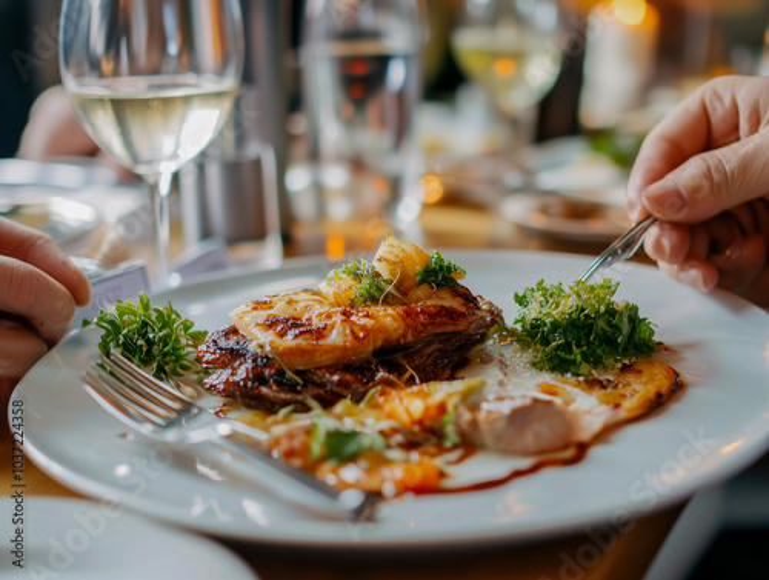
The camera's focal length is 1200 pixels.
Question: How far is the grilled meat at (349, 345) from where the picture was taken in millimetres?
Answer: approx. 471 millimeters

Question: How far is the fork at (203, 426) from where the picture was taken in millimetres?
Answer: approx. 432 millimeters

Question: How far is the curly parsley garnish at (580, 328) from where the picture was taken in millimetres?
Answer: approx. 500 millimeters

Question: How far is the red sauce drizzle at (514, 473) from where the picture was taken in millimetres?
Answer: approx. 409 millimeters

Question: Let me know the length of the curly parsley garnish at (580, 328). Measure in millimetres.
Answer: approx. 59 millimeters

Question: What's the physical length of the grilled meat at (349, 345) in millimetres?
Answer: approx. 119 millimeters

